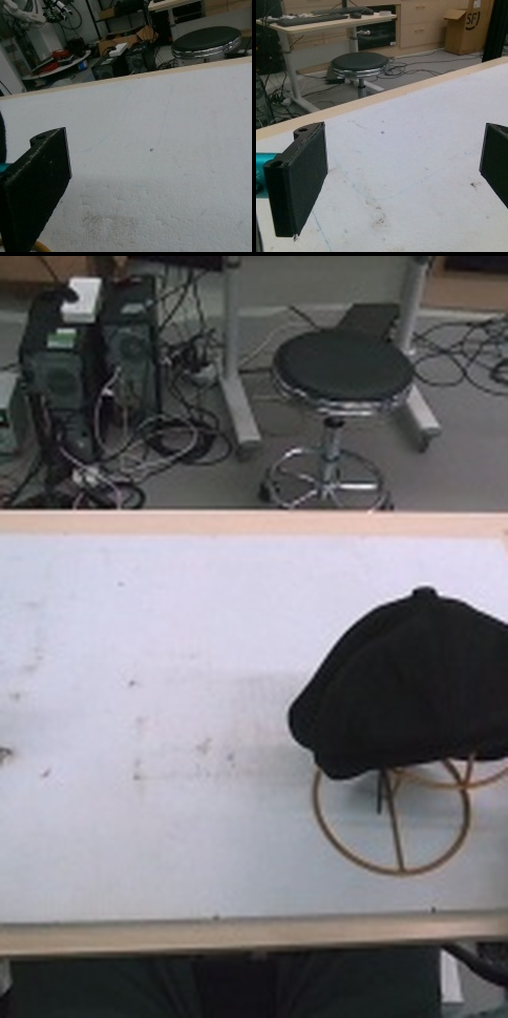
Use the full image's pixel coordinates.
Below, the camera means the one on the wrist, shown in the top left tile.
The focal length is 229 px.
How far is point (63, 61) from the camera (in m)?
2.489
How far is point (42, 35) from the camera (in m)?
2.406
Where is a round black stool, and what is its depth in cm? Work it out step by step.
Position in the image: (207, 41)
Edges: (171, 48), (240, 37)
Span in the image = √((240 - 171)² + (48 - 37)²) = 70 px
Real span ≈ 30.4 cm
Depth = focal length · real span / span in the image = 229 · 30.4 / 70 = 99.5 cm
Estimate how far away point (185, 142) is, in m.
0.245
